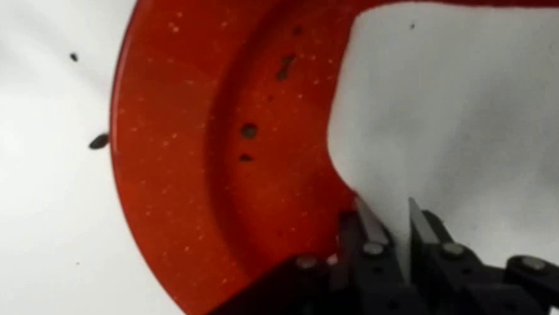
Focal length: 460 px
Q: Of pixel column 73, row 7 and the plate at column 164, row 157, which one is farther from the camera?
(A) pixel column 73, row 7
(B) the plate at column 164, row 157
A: A
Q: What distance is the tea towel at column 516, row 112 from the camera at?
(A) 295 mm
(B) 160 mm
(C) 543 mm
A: B
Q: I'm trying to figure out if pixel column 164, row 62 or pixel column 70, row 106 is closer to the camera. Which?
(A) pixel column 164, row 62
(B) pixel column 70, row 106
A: A
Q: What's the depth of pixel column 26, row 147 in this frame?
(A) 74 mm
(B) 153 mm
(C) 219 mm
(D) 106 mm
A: C
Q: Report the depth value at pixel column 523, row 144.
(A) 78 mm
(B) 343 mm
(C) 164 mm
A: C
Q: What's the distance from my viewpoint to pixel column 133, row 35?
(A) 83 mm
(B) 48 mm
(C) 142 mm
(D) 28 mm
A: C
